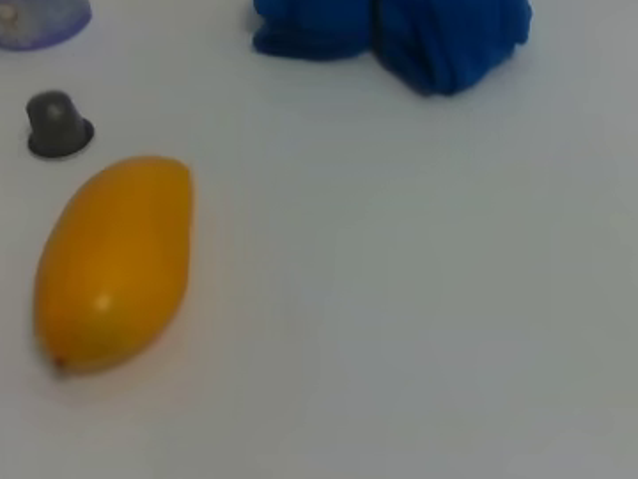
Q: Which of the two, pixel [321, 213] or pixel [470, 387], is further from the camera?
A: pixel [321, 213]
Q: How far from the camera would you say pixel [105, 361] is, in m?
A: 0.484
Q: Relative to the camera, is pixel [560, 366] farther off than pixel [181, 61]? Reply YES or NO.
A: NO
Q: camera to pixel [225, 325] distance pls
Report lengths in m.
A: 0.515
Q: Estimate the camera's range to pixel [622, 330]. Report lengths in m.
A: 0.494
